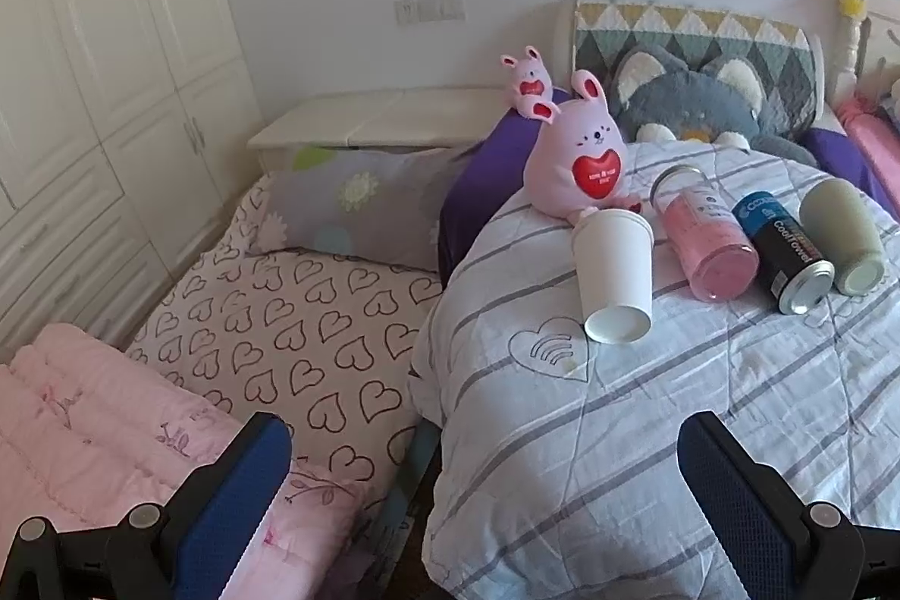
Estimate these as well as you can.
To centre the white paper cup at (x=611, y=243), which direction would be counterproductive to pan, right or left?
left
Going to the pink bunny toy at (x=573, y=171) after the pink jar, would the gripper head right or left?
left
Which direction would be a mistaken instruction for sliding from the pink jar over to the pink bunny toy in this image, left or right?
right
